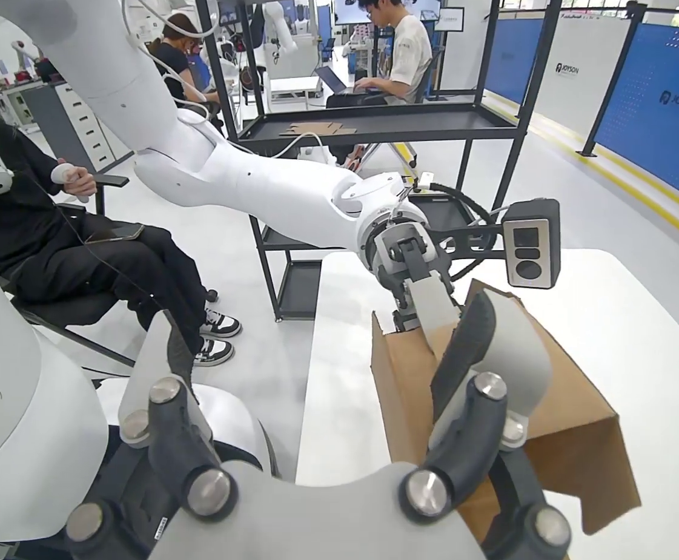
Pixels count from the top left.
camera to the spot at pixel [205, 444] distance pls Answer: 2.9 in, roughly.
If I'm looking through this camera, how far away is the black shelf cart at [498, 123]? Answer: I'd estimate 32.8 in.
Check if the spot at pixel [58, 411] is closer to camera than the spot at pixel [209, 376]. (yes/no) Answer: Yes
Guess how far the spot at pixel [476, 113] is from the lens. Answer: About 37.7 in.
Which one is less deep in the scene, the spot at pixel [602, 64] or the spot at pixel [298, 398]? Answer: The spot at pixel [298, 398], it seems.
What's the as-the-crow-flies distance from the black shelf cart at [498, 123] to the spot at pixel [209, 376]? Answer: Around 47.3 in, point to point.
